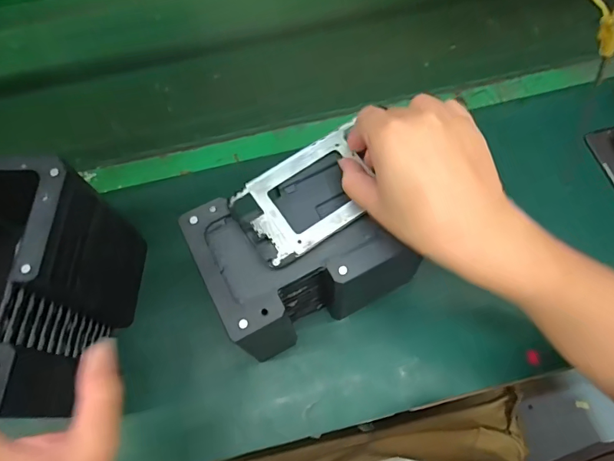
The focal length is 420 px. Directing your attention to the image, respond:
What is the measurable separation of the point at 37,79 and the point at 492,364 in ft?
2.388

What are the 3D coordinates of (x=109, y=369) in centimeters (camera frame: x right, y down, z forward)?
(-11.5, 8.1, 24.3)

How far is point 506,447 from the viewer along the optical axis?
0.542m

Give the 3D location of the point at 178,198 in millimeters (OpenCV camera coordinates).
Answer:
(-147, -37, 480)

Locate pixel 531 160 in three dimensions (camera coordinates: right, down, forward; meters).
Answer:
(0.277, -0.086, 0.516)

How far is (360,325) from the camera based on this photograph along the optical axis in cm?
41.6

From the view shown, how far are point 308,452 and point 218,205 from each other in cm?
37.9

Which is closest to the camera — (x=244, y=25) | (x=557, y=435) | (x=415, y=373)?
(x=415, y=373)

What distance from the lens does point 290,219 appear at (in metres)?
0.328

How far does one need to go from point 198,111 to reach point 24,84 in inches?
11.40

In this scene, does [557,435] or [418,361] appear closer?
[418,361]

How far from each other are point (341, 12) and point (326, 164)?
0.508 m

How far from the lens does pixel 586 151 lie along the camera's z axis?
490mm

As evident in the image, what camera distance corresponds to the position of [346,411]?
1.272ft

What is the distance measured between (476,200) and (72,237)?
299 mm

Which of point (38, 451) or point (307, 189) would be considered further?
point (307, 189)

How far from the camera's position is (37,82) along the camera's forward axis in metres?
0.629

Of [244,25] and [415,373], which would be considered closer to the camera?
[415,373]

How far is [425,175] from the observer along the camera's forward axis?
254 mm

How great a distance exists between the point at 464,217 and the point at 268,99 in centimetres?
40.1

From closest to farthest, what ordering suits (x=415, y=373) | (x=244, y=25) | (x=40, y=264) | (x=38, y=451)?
1. (x=38, y=451)
2. (x=40, y=264)
3. (x=415, y=373)
4. (x=244, y=25)

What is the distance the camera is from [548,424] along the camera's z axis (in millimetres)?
1047

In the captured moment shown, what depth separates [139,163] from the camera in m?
0.521
